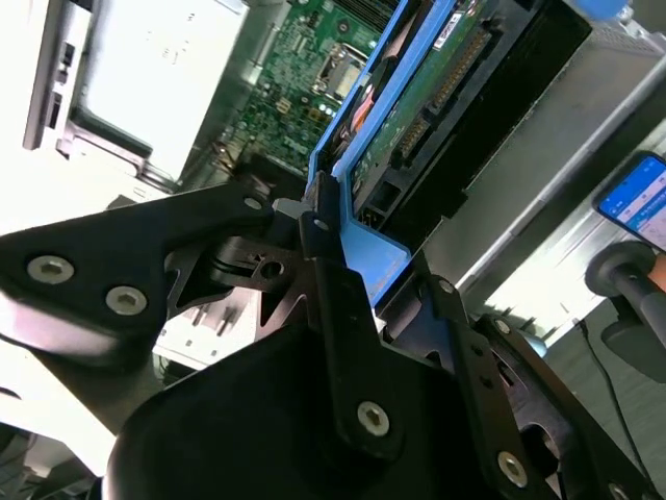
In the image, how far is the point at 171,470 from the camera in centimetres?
5.2

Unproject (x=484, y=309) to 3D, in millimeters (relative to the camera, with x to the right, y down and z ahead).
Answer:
(206, 84, 554)

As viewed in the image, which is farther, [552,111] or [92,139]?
[552,111]

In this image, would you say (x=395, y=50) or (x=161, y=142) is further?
(x=161, y=142)

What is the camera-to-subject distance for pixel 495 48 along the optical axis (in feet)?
0.365

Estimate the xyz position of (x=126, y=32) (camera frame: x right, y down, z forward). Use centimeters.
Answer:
(-12.8, -13.4, 25.4)

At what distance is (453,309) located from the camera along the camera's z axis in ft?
0.382

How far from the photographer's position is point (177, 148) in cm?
29.3

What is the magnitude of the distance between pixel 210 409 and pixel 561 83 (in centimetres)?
43.0

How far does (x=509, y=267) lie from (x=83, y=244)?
30.7 centimetres

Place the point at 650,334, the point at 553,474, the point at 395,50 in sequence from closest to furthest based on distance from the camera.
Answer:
1. the point at 553,474
2. the point at 395,50
3. the point at 650,334

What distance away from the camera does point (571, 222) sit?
488 millimetres

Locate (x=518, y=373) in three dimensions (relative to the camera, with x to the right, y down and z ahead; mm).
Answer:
(49, 33, 108)

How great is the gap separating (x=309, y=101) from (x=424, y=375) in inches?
14.49

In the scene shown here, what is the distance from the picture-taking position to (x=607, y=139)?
26.9 cm

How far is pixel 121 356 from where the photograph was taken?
66mm

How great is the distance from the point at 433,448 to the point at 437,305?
0.157 feet

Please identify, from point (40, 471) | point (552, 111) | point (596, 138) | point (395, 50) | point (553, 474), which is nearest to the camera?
point (553, 474)

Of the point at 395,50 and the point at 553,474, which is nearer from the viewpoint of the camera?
the point at 553,474

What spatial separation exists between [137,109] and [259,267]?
0.754ft

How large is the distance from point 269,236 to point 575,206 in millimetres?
264

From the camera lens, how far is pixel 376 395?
0.070 metres

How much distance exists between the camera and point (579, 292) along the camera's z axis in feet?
1.771
